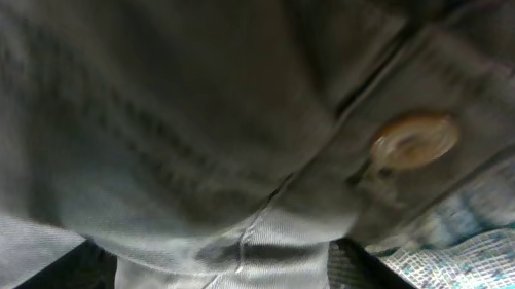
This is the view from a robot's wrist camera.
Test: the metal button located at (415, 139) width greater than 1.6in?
no
